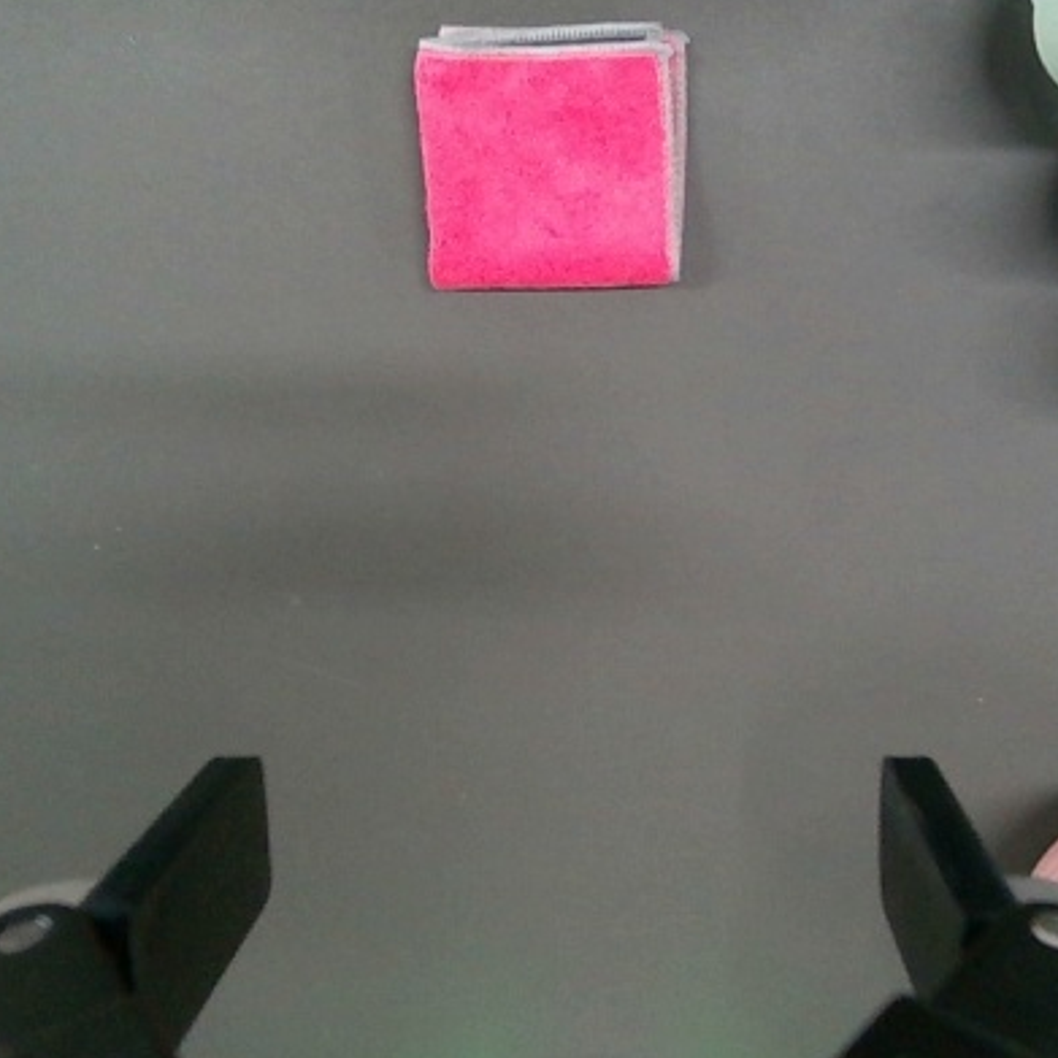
Query: Verify: width of the pink cloth > 6 cm?
[a] Yes [b] No
Result: a
Query: The pink cloth is how far from the camera?
[a] 105 cm [b] 49 cm
Result: b
